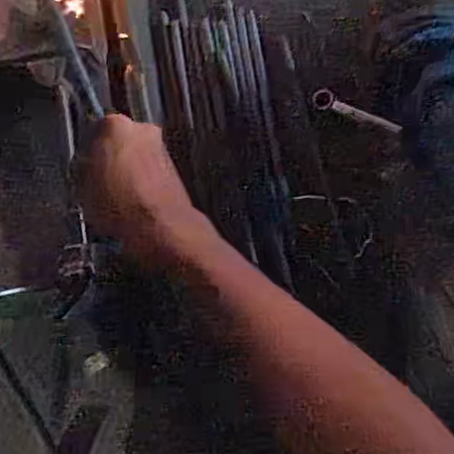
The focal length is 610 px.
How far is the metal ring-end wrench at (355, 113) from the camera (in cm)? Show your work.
Edges: (311, 97), (401, 127)
True size parallel to the image plane ≈ 11.4 cm
Size in the image = √((401 − 311)² + (127 − 97)²) = 95 px
Depth = focal length × true size ÷ size in the image = 610 × 11.4 ÷ 95 = 73.2 cm
